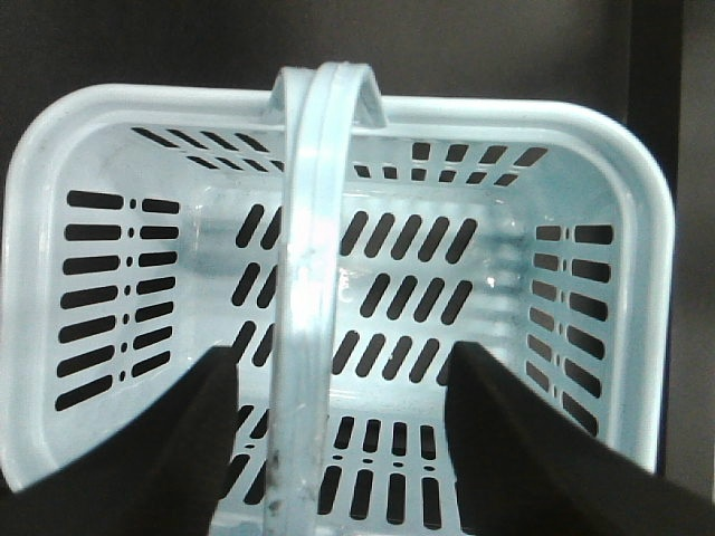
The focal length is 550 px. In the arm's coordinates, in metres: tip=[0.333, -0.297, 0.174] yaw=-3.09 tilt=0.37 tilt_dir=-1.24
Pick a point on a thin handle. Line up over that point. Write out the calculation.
Thin handle: at (307, 225)
Where the gripper would land: (344, 381)
Error right in the picture ≈ -0.008 m
Error up in the picture ≈ 0.034 m
Picture right, in the arm's axes = (cos(yaw), sin(yaw)) = (cos(-3.09), sin(-3.09)) = (-0.999, -0.052)
Picture up, in the arm's axes = (-sin(yaw), cos(yaw)) = (0.052, -0.999)
Move = error right × picture right + error up × picture up = -0.008 × (-0.999, -0.052) + 0.034 × (0.052, -0.999) = (0.010, -0.034) m
New position = tip + move = (0.333, -0.297) + (0.010, -0.034) = (0.343, -0.331) m
Length of the move = √(0.010² + (-0.034)²) = 0.035 m
Already lined up (within 0.02 m)? 0.035 ≥ 0.02, so no
